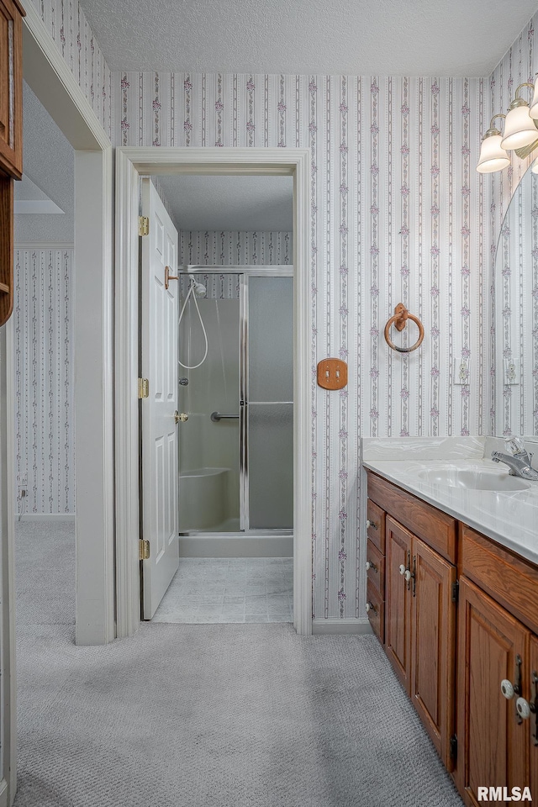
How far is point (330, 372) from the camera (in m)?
2.301
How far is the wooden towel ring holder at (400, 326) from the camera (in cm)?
226.6
